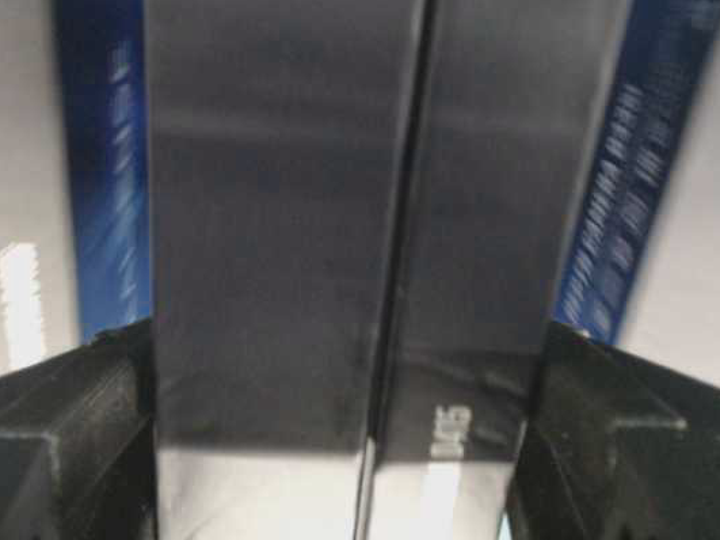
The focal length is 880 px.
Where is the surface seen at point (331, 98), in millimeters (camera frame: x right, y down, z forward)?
(-3, -19, 99)

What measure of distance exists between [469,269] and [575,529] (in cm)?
4.0

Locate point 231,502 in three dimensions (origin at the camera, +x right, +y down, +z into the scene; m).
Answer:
(-0.019, 0.034, 0.127)

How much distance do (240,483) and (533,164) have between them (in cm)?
6.0

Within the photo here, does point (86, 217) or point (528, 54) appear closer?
point (528, 54)

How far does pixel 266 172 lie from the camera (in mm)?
103

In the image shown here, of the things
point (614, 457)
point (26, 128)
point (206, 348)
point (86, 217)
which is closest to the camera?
point (614, 457)

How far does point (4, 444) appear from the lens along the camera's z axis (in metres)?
0.090

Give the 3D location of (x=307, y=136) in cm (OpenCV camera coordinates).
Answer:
(-0.6, -1.5, 10.1)

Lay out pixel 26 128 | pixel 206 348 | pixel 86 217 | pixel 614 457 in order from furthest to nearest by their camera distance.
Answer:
pixel 86 217 > pixel 26 128 > pixel 206 348 > pixel 614 457

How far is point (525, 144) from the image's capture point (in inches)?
4.03

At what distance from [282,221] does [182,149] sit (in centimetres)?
1.4

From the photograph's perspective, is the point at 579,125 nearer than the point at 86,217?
Yes

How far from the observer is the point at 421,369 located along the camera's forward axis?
0.116 m

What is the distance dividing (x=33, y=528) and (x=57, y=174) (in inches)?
3.28

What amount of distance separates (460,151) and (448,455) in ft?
0.148

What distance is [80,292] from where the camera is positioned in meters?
0.173

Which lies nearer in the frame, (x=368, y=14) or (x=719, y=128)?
(x=368, y=14)

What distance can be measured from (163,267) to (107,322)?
0.095 metres

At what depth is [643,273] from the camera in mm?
170

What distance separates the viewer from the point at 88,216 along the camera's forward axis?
0.174m

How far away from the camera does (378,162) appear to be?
103 millimetres

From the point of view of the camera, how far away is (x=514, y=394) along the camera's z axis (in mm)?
119
